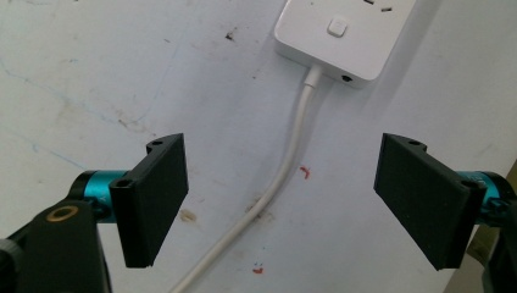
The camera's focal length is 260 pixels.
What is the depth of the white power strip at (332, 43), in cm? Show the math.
True size ≈ 8.6 cm
Edges: (277, 43), (394, 43)
Size in pixels = 394 - 277 = 117 px
Depth = focal length × true size / size in pixels = 260 × 8.6 / 117 = 19.1 cm
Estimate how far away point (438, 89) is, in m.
0.21
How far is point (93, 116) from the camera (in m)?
0.25
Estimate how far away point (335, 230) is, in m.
0.22
